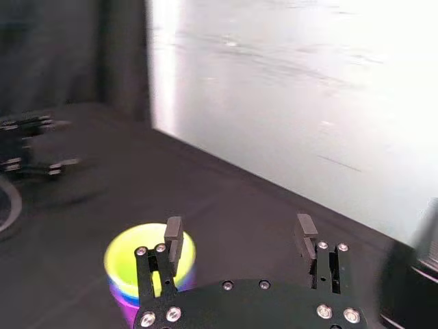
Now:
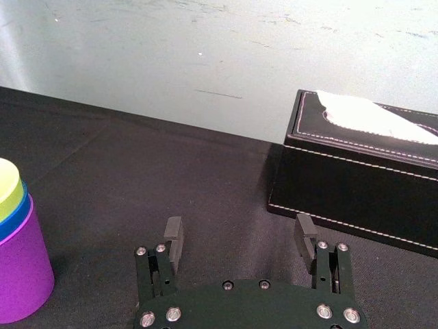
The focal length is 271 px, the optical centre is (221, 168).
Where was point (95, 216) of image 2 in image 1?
[218, 275]
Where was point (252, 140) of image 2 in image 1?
[373, 232]
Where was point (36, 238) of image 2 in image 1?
hidden
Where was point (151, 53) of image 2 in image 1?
[280, 115]
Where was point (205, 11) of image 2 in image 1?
[342, 87]
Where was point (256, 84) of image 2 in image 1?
[384, 162]
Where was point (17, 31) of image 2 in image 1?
[178, 83]
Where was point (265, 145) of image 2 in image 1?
[387, 242]
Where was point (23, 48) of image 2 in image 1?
[178, 95]
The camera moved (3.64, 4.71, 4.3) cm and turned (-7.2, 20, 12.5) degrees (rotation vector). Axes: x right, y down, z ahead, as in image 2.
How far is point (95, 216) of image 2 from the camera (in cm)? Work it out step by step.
Same point in image 1: (218, 275)
Lens distortion: small
Without the rotation = (218, 275) rotated by (7.2, -20, -12.5) degrees = (143, 250)
Parallax in x = 143 - 95 = 48 px
Pixels from centre = 143 - 221 = -78 px
Depth = (focal length * move right - pixels from centre * move ahead) / parallax = (271 * 3.64 - (-78) * 4.3) / 48 = (986.44 - (-335.4)) / 48 = 1321.84 / 48 = 27.5 cm
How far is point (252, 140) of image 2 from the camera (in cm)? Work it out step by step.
Same point in image 1: (373, 232)
Lens distortion: small
Without the rotation = (373, 232) rotated by (7.2, -20, -12.5) degrees = (270, 171)
Parallax in y = 171 - 140 = 31 px
Pixels from centre = 171 - 168 = 3 px
Depth = (focal length * move down - pixels from centre * move ahead) / parallax = (271 * 4.71 - 3 * 4.3) / 31 = (1276.41 - 12.9) / 31 = 1263.51 / 31 = 40.8 cm
